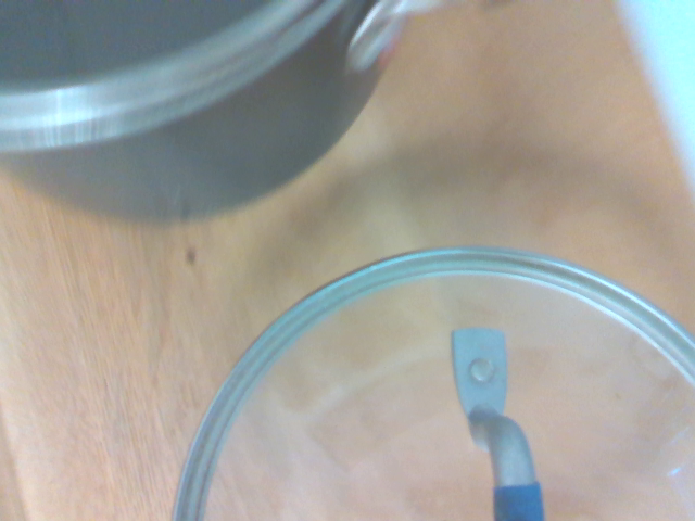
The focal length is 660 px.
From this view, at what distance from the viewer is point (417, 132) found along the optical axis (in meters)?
0.260

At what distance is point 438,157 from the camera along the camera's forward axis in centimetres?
25.8

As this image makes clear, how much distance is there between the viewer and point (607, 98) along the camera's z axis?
260 mm

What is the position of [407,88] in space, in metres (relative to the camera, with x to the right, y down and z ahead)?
(0.023, -0.066, 0.262)

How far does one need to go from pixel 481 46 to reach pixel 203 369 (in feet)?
0.548

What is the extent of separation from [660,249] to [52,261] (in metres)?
0.233

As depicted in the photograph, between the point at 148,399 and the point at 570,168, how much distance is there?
7.21 inches

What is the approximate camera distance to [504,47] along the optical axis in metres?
0.264

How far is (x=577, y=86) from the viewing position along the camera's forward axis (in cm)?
26.2

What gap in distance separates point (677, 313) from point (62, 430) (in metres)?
0.231

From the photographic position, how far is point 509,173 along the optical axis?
25.6 centimetres

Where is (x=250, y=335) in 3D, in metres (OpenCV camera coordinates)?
(-0.038, 0.031, 0.251)

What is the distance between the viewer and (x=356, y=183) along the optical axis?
0.843ft

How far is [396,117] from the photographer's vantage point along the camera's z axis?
0.855ft

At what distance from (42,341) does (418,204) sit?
0.502ft

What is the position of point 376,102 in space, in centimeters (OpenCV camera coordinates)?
(1.1, -6.0, 26.1)

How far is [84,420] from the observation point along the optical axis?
24.8 cm
